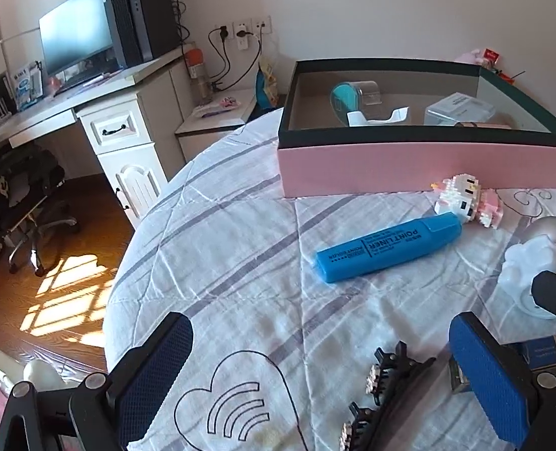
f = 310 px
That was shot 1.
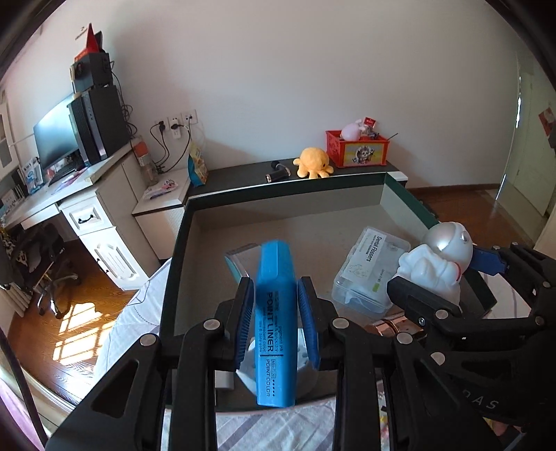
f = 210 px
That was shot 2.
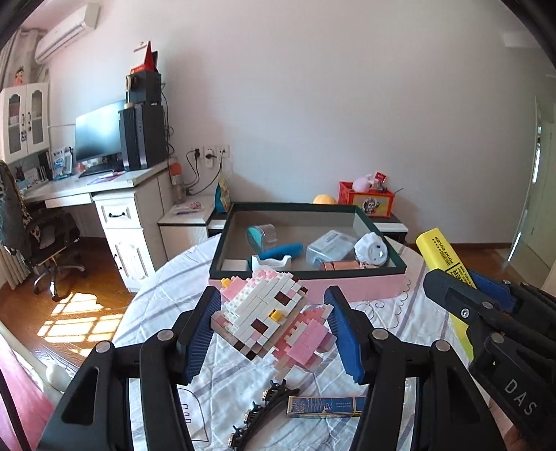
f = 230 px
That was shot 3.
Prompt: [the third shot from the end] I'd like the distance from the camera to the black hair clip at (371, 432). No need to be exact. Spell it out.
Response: four inches

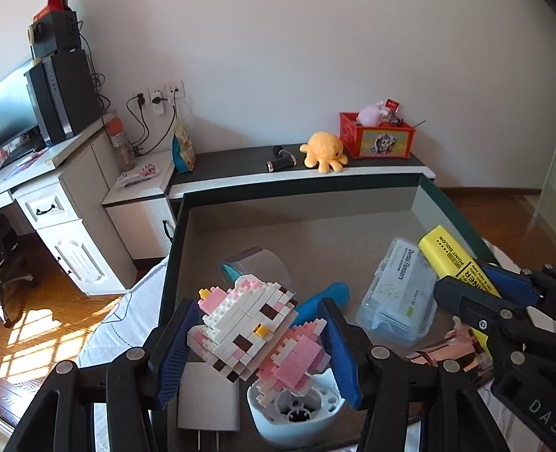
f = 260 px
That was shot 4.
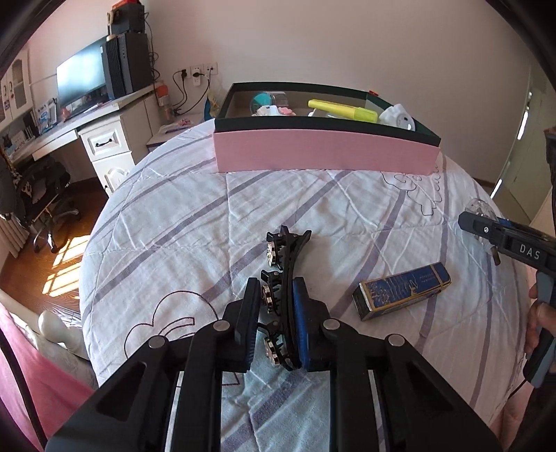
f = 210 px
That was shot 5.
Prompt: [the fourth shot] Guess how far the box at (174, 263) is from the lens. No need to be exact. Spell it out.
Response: seven inches

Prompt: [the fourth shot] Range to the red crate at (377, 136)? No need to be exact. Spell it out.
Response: forty-two inches

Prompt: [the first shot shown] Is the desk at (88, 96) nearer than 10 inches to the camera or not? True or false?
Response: false

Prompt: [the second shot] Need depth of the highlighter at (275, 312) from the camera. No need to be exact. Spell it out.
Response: four inches

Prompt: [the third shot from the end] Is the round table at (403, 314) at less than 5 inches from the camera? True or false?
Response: false

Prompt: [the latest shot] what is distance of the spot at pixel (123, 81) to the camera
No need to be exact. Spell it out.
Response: twenty-seven inches

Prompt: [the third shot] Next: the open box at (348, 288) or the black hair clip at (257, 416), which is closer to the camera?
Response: the black hair clip

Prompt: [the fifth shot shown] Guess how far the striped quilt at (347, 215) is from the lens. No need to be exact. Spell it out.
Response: seven inches

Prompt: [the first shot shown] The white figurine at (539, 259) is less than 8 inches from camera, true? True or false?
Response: true

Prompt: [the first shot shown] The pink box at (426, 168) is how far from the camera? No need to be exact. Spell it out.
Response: nine inches

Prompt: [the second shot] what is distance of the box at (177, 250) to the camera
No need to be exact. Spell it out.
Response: eight inches

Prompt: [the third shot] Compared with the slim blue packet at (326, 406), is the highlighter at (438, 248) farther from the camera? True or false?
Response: false

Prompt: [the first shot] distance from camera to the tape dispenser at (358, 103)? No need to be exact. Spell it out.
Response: eleven inches

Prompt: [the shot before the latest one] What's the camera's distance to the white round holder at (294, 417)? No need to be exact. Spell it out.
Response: four inches

